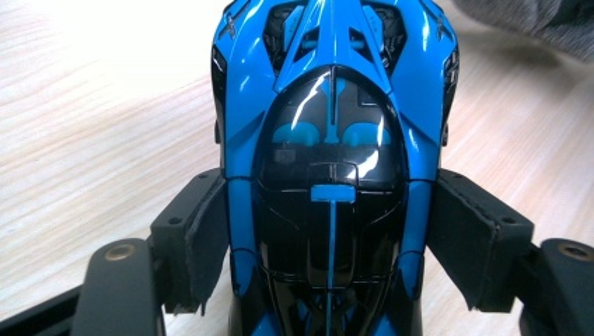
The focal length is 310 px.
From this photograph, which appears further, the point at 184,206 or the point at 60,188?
the point at 60,188

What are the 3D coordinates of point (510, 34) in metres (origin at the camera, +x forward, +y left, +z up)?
(0.279, -0.198, 0.124)

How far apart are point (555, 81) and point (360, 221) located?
11.23 inches

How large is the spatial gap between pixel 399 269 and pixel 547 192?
17.9 centimetres

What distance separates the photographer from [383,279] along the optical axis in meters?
0.080

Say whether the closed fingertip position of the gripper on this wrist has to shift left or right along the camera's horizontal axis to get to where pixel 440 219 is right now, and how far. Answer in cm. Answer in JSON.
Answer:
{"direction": "right", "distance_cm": 2.9}

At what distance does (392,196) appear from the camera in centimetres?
7.7

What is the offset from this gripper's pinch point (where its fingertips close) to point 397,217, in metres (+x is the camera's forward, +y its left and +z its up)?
(-0.035, -0.016, -0.005)

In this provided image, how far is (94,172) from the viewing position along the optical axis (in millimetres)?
150

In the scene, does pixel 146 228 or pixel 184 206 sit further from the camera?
pixel 146 228

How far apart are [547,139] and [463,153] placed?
0.077 meters

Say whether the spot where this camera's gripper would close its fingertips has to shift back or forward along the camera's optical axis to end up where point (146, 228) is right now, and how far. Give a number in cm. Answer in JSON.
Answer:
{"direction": "forward", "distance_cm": 2.9}

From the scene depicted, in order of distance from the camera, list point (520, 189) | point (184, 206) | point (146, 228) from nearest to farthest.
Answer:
point (184, 206) < point (146, 228) < point (520, 189)

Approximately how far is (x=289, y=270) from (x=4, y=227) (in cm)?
13.6

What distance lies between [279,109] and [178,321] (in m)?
0.101

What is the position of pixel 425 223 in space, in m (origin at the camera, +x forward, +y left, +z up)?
(0.083, -0.035, -0.015)

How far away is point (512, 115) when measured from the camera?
0.227 meters

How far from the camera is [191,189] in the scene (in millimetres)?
79

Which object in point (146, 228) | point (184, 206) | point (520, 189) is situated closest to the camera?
point (184, 206)

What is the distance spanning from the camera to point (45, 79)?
0.169m

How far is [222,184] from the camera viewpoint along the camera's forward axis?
0.271ft

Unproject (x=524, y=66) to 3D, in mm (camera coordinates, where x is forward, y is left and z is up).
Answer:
(259, -195, 88)

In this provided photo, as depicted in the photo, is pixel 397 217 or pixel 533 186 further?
pixel 533 186

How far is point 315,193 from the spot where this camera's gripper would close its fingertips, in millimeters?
38

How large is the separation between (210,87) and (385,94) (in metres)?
0.138

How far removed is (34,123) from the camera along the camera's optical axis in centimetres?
15.6

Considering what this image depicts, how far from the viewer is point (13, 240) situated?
0.428 feet
